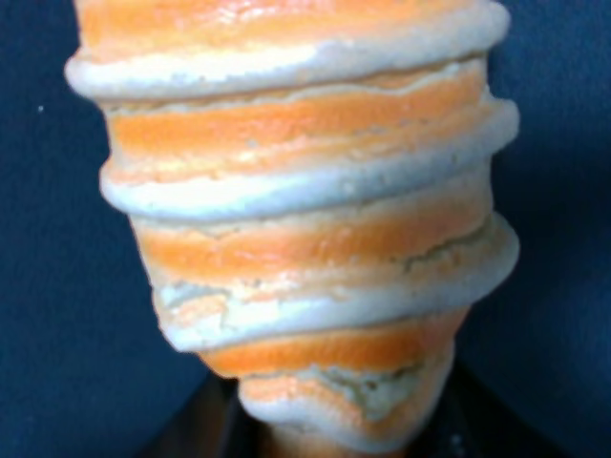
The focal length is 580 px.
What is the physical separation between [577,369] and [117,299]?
0.368 feet

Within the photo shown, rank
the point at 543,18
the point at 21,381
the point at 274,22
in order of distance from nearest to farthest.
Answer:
the point at 274,22, the point at 543,18, the point at 21,381

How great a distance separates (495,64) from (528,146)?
1.9 centimetres

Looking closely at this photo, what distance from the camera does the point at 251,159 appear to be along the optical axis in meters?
0.08

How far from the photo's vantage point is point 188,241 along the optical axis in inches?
3.19

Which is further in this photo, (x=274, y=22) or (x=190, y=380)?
(x=190, y=380)

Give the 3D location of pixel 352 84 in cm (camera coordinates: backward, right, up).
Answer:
(-7.6, 0.6, 1.8)

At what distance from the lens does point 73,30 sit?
10.6 centimetres

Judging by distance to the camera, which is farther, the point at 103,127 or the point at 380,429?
the point at 103,127

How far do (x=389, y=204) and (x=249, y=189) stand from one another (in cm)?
1.9

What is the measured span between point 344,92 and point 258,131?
0.01 meters

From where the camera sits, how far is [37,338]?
129 millimetres

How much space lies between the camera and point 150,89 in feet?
0.25

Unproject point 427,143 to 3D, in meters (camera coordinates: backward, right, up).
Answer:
(-0.078, 0.016, 0.011)

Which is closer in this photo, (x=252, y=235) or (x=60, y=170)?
(x=252, y=235)

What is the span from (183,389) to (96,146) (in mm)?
59

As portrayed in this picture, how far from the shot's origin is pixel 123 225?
120 millimetres

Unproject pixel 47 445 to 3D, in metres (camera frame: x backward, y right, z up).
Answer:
(-0.139, -0.061, -0.052)

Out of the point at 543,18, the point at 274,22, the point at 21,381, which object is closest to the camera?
the point at 274,22

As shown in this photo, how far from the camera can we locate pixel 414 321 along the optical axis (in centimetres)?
8.1

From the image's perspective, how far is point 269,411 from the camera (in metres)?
0.08

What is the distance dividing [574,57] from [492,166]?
0.085 ft

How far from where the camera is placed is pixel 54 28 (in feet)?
0.35
